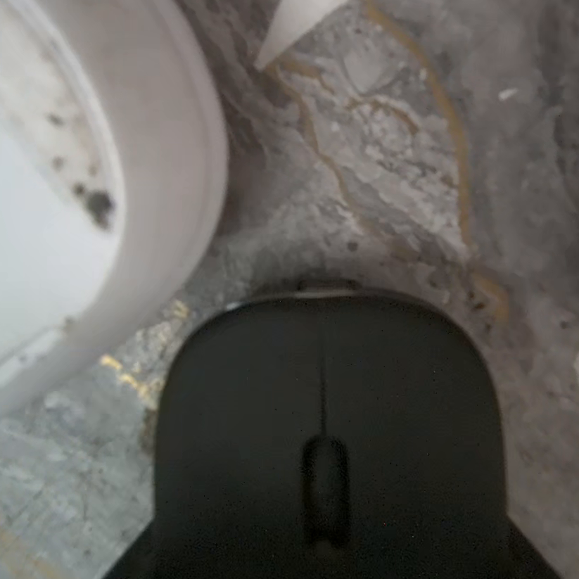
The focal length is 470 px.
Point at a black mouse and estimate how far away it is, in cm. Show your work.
Pixel: (331, 523)
Opposite edges: (155, 492), (505, 492)
Apparent span = 505 - 155 = 350 px
True span ~ 5.2 cm
Depth = focal length * true span / apparent span = 470 * 5.2 / 350 = 7.0 cm
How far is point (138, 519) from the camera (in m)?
0.10
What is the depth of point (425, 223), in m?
0.09
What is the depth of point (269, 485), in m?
0.07
